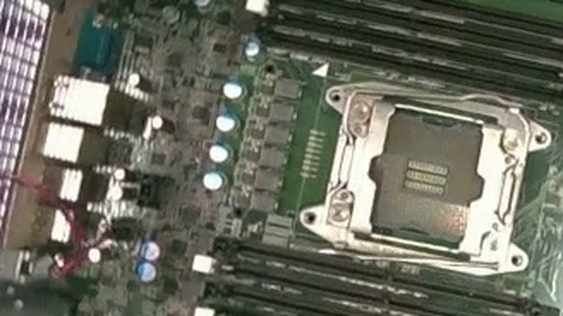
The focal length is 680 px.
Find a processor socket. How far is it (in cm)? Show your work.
Position in the image: (428, 167)
Edge pixels: (333, 164), (519, 193)
Size in pixels = sqrt((519 - 333)**2 + (193 - 164)**2) = 188 px
Actual size ~ 8.5 cm
Distance from the camera = focal length * actual size / size in pixels = 680 * 8.5 / 188 = 30.7 cm
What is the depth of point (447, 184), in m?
0.306
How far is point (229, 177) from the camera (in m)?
0.308
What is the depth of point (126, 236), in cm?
29.2
